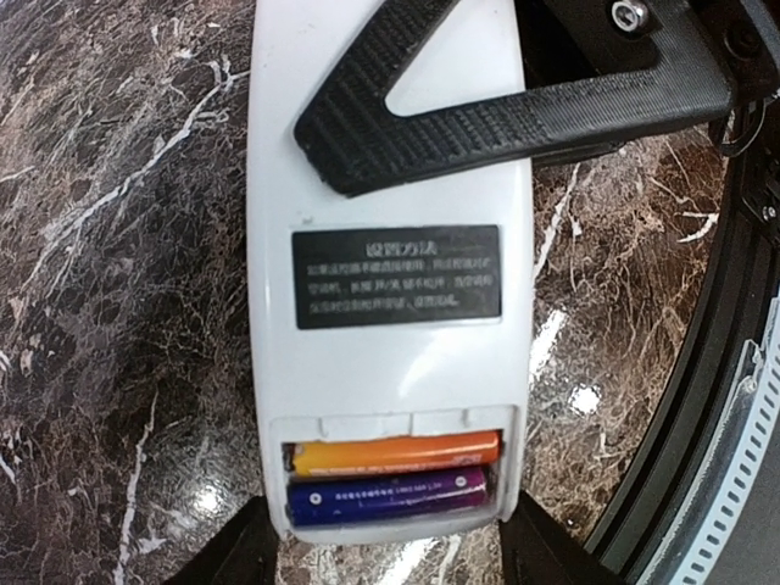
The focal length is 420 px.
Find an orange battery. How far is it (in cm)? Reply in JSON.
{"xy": [402, 453], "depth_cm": 7.6}
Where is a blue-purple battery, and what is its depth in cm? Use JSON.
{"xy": [410, 494], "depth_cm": 7.8}
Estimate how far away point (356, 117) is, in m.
0.064
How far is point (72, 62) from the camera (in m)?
0.228
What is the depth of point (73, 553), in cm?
16.8
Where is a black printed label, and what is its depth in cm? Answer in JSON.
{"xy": [358, 277], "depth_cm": 7.1}
